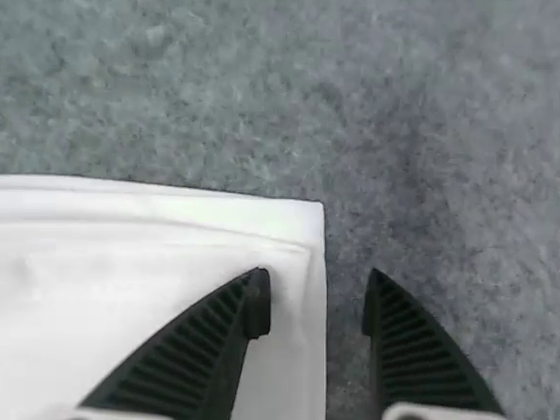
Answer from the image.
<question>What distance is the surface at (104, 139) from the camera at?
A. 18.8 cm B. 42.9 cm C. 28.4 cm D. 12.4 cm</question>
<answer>D.</answer>
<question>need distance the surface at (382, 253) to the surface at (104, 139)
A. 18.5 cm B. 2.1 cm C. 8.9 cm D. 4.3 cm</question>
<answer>C.</answer>
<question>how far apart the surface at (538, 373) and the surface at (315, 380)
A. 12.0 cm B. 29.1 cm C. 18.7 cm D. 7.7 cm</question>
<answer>D.</answer>
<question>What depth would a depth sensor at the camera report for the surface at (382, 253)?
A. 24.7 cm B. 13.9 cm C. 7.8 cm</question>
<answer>B.</answer>
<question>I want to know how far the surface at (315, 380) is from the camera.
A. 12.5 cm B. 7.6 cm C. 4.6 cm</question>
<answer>A.</answer>
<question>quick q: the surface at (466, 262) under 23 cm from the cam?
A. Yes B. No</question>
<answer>A.</answer>
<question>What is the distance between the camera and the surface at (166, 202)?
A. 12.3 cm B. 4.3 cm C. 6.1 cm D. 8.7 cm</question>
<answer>A.</answer>
